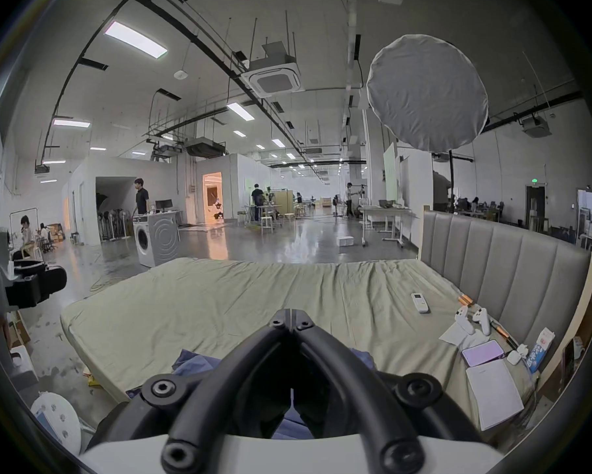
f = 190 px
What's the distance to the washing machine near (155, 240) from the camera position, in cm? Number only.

227.4

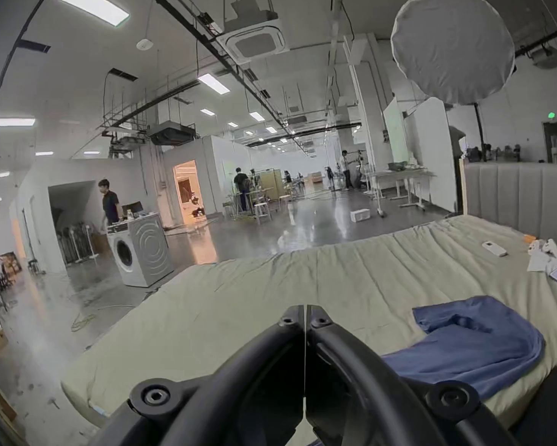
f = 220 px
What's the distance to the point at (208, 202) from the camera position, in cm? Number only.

720.3

